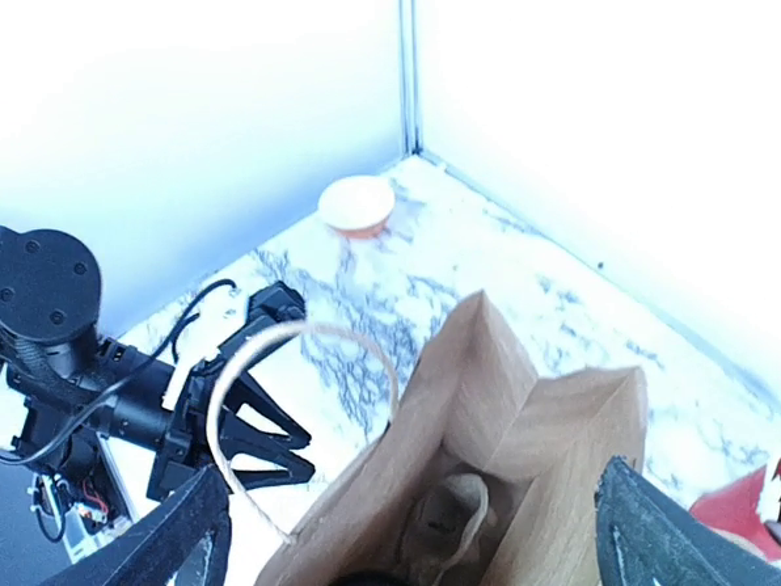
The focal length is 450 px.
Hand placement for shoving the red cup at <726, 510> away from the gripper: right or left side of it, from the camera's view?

left

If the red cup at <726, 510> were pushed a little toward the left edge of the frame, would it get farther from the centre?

no

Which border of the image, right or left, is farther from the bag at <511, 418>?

left

